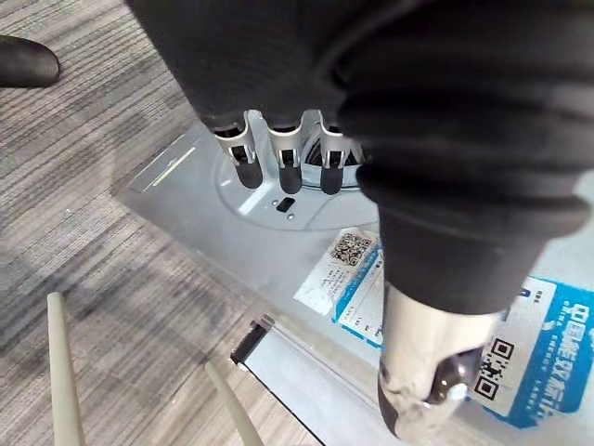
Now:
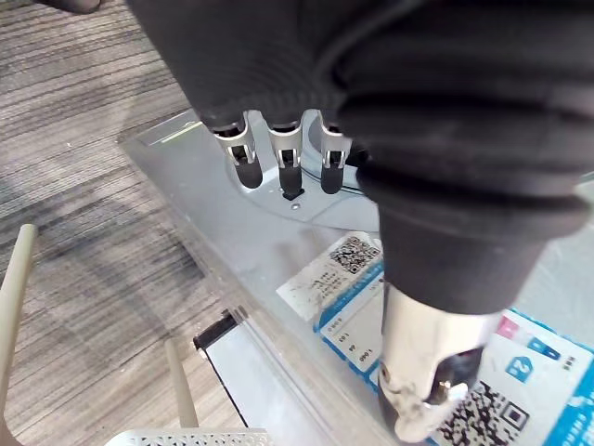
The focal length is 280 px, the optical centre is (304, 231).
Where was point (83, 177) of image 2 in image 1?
[89, 236]
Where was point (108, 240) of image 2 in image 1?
[128, 286]
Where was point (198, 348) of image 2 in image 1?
[237, 363]
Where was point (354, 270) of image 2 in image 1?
[353, 263]
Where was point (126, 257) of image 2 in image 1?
[149, 298]
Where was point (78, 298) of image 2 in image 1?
[116, 347]
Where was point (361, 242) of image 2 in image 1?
[354, 237]
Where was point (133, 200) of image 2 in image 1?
[140, 244]
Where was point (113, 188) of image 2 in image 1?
[119, 238]
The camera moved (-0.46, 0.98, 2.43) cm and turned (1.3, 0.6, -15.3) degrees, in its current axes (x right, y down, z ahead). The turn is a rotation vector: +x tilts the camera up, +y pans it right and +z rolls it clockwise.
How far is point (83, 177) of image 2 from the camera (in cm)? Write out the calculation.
In image 1: (89, 236)
Lens distortion: small
With the camera's turn undone = (89, 236) rotated by (-1.3, -0.6, 15.3) degrees = (90, 185)
Disparity in y = 185 - 177 = 8 px, too small to triangulate
Estimated depth ~ 47.6 cm
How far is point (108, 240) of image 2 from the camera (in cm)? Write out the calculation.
In image 1: (128, 286)
Lens distortion: small
With the camera's turn undone = (128, 286) rotated by (-1.3, -0.6, 15.3) degrees = (114, 244)
Disparity in x = 114 - 108 = 6 px, too small to triangulate
Estimated depth ~ 53.2 cm
